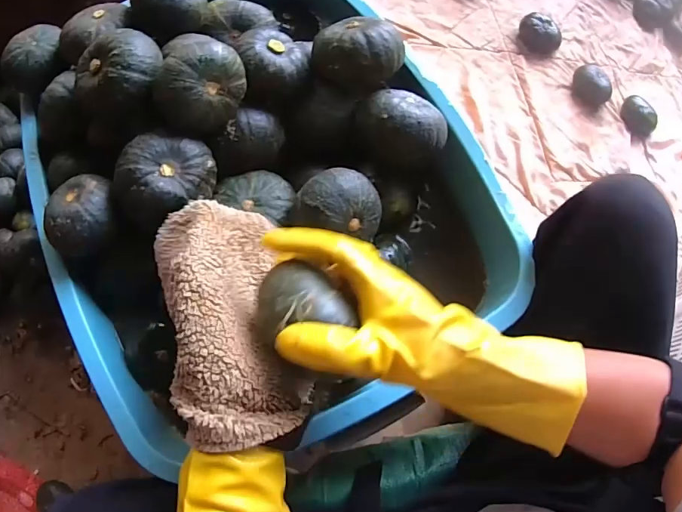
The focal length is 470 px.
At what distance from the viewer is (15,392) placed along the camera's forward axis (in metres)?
0.650

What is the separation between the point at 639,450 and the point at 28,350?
34.20 inches

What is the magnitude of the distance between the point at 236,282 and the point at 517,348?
0.212 m

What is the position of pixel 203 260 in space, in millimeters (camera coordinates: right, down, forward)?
(-99, 3, 323)

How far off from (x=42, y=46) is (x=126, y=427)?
45.2 cm

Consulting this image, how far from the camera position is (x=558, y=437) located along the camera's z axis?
0.282 meters

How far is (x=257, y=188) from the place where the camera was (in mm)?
459

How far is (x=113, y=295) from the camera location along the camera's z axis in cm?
47.2

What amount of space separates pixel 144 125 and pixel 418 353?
1.305 ft

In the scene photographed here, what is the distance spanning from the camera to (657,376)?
263 mm

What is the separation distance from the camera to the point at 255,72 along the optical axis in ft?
1.444

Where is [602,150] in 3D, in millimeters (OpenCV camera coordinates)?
(545, -223, 835)

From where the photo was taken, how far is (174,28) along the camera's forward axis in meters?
0.484

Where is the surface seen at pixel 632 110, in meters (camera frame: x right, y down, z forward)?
(0.648, -0.325, 0.842)

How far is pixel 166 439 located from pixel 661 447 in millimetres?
420

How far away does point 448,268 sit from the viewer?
52.4cm

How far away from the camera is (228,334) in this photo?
12.09 inches
